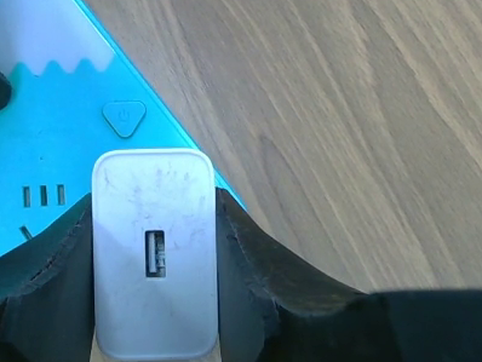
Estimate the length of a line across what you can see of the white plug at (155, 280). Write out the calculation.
True size ≈ 5.3 cm
Opposite edges: (152, 150), (157, 359)
Apparent size = √((157 − 152)² + (359 − 150)²) = 209 px
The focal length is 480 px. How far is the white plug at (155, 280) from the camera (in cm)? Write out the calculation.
Depth = focal length × true size / apparent size = 480 × 5.3 / 209 = 12.2 cm
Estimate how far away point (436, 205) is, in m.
0.196
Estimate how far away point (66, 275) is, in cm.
9.2
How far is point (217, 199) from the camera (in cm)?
13.5
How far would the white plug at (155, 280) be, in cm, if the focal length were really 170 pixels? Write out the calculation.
Depth = focal length × true size / apparent size = 170 × 5.3 / 209 = 4.3 cm
